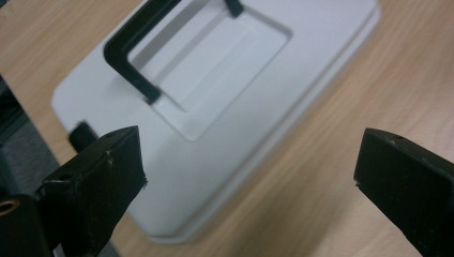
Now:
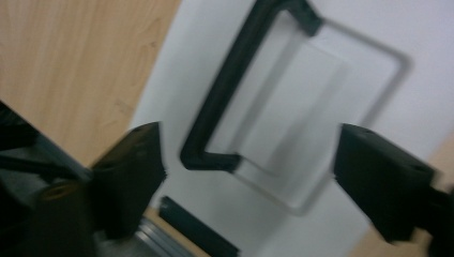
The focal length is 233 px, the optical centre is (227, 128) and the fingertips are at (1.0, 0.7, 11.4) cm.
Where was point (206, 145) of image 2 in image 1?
[129, 52]
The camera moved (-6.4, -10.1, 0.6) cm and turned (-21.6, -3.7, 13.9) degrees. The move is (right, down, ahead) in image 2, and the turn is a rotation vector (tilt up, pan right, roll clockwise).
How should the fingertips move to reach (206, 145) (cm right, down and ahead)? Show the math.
Same point in image 1: (129, 52)
Lens distortion: small
With the camera's turn undone = (129, 52) rotated by (21.6, 3.7, -13.9) degrees = (99, -28)
Parallax in y = -28 − 145 = -173 px
Pixels from centre = -28 − 128 = -156 px
Depth = (focal length × move down − pixels from centre × move ahead) ÷ parallax = (233 × (-10.1) − (-156) × 0.6) ÷ (-173) = (-2353.3 − (-93.6)) ÷ (-173) = -2259.7 ÷ (-173) = 13.1 cm
Right of the camera = (x − centre x) × depth ÷ focal length = (206 − 227) × 13.1 ÷ 233 = -1.2 cm
Down from the camera = (y − centre y) × depth ÷ focal length = (145 − 128) × 13.1 ÷ 233 = 1.0 cm
Offset = (right, down, depth) − fingertips = (-1.2, 1.0, 13.1) − (1.0, 0.7, 11.4) = (-2.2, 0.3, 1.7) cm
Between the fingers? no
